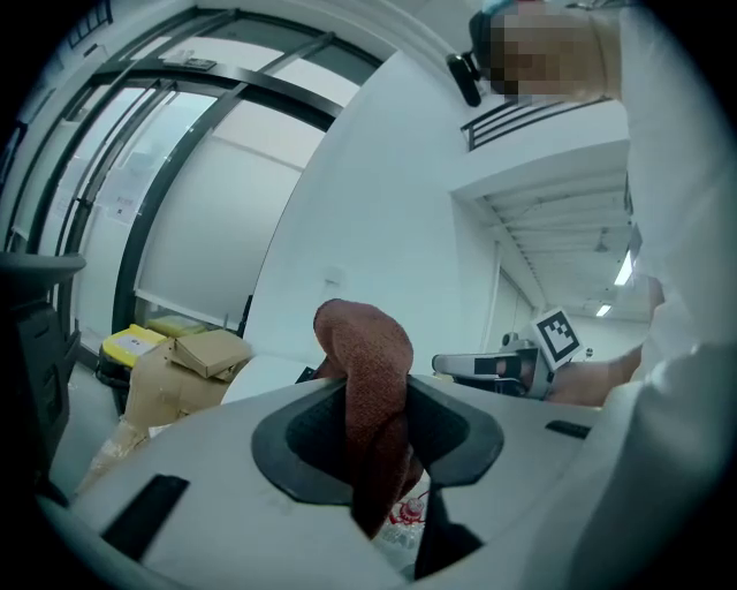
Find a rust-brown cloth. Give the pixel, then the depth in inches.
[366, 352], 3.7 inches
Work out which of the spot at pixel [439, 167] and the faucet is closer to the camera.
not found
Find the distance between the spot at pixel [468, 333] and the camera. In inches, please. Digits only.
65.7
